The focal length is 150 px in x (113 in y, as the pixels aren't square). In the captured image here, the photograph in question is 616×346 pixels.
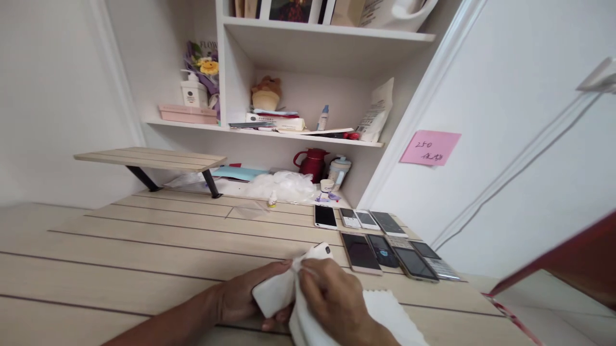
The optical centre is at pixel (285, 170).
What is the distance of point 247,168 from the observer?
0.989 metres

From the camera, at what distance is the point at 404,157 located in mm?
507

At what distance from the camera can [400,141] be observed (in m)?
0.484

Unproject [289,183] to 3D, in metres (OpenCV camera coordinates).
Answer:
(0.016, 0.078, 0.696)

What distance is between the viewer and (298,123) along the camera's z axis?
0.685 metres

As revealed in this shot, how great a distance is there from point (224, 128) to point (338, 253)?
23.69 inches

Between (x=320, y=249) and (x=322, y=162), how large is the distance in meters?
0.611

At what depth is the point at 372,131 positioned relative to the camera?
1.683 ft

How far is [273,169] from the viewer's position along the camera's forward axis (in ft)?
3.080

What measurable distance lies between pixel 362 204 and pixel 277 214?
34.8 cm

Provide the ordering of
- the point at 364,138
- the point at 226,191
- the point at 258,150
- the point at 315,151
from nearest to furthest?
the point at 364,138 < the point at 226,191 < the point at 315,151 < the point at 258,150

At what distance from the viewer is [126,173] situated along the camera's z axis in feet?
2.400

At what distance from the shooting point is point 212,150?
37.93 inches

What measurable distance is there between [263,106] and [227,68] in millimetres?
245

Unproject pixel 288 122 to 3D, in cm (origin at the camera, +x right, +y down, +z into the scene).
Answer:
(1.1, -28.5, 68.3)

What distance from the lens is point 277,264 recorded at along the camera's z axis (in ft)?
0.791

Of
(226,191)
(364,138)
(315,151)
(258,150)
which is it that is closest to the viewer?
(364,138)

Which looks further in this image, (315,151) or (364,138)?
(315,151)

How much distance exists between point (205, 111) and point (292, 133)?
1.217ft

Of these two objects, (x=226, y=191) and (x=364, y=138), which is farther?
(x=226, y=191)

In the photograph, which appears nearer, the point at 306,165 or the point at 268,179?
the point at 268,179

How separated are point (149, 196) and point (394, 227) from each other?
895 millimetres

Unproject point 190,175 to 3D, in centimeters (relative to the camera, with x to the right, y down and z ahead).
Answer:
(-45.2, 3.5, 71.8)
